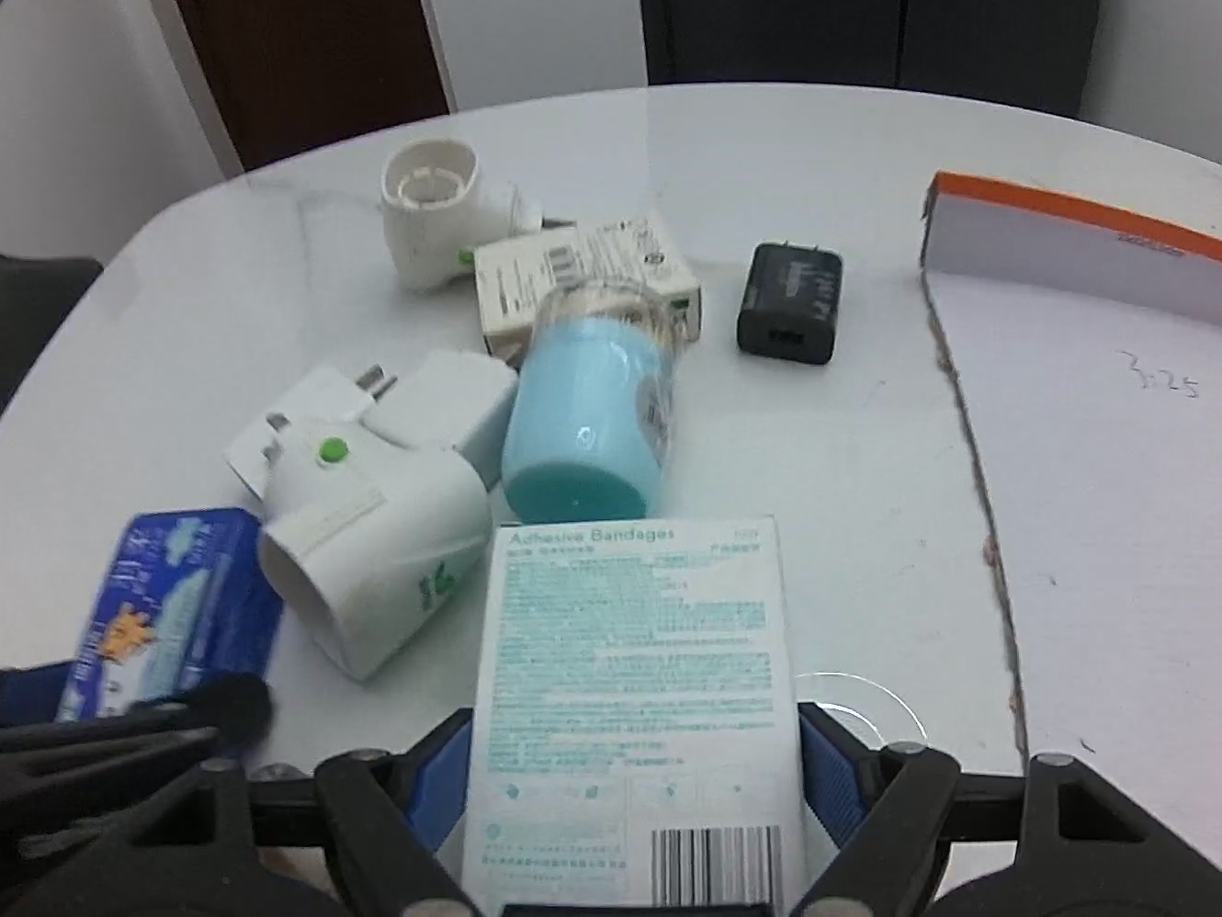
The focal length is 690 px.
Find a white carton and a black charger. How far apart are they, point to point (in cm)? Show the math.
White carton: at (635, 757), depth ≈ 12.0 cm
Black charger: at (788, 309), depth ≈ 21.8 cm
Difference across the image ≈ 13.1 cm
Depth difference = 21.8 − 12.0 = 9.8 cm
Straight-line distance = √(difference across the image² + depth difference²) = √(13.1² + 9.8²) = 16.4 cm
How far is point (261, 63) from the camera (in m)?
1.457
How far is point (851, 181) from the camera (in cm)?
30.4
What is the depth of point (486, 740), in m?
0.123
